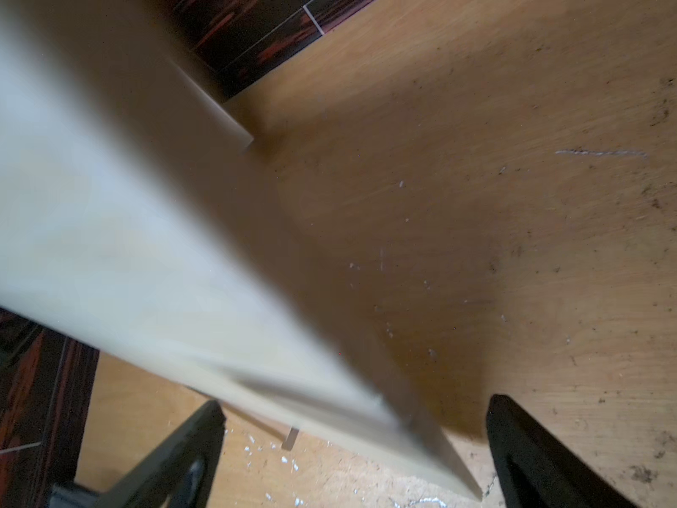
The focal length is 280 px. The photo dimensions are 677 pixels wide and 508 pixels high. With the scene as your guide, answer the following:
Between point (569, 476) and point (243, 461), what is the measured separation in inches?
16.42

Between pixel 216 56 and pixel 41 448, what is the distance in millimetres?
856

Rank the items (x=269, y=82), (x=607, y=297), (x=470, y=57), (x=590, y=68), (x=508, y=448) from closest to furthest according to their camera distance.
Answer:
(x=508, y=448), (x=607, y=297), (x=590, y=68), (x=470, y=57), (x=269, y=82)

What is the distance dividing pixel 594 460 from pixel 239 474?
0.39 m

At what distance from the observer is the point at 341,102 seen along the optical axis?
0.44 metres

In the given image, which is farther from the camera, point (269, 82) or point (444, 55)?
point (269, 82)

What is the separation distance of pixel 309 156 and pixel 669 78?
0.39 meters

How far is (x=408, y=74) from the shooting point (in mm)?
380

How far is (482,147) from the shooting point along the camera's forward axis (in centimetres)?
30.3

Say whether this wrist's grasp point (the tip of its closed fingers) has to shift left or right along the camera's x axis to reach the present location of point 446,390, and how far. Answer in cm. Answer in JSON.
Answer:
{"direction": "right", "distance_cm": 9.8}

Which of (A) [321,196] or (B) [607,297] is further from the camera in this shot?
(A) [321,196]

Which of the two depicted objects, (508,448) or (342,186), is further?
(342,186)

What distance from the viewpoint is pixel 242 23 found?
0.50m

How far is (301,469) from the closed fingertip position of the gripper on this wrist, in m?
0.30

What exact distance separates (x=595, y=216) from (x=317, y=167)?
331 mm

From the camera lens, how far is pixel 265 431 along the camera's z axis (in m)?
0.37

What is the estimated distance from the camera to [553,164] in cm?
26.2

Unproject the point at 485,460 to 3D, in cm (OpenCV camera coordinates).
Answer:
(12.4, 16.2, 23.7)

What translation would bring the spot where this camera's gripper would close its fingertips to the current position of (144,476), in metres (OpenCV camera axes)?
(-0.047, -0.004, -0.030)

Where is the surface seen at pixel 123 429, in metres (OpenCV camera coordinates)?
(-0.405, 0.307, 0.551)

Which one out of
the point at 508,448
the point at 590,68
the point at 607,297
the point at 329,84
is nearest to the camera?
the point at 508,448

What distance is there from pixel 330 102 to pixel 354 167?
0.432 feet

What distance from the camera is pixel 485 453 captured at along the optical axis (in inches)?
9.36

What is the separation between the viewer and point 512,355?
9.58 inches

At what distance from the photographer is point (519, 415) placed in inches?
3.30

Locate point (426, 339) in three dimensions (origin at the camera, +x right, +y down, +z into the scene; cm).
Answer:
(8.9, 8.0, 28.5)

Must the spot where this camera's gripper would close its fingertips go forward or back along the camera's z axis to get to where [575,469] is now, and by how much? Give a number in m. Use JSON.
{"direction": "back", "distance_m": 0.030}
